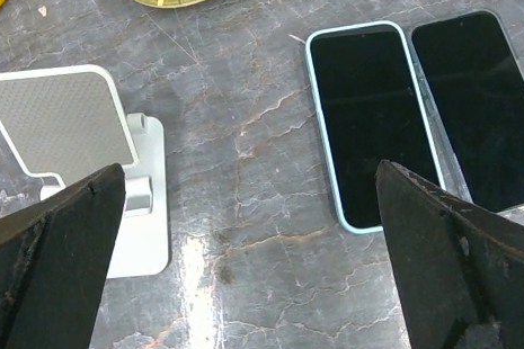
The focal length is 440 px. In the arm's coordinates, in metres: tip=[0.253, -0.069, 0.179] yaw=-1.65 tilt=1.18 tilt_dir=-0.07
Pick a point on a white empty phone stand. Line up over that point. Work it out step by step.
White empty phone stand: at (86, 152)
Going straight down, the gripper lands at: (258, 218)
Offset right in the picture: about -0.092 m
Offset up in the picture: about 0.028 m
Picture right, in the arm's axes = (cos(yaw), sin(yaw)) = (cos(-1.65), sin(-1.65)) = (-0.079, -0.997)
Picture up, in the arm's axes = (-sin(yaw), cos(yaw)) = (0.997, -0.079)
Move = offset right * picture right + offset up * picture up = -0.092 * (-0.079, -0.997) + 0.028 * (0.997, -0.079) = (0.035, 0.090) m
Target = tip + move = (0.253, -0.069) + (0.035, 0.090) = (0.288, 0.021) m
Distance to move = sqrt(0.035^2 + 0.090^2) = 0.097 m
Lined up before the move (within 0.02 m)? 0.097 >= 0.02, so no
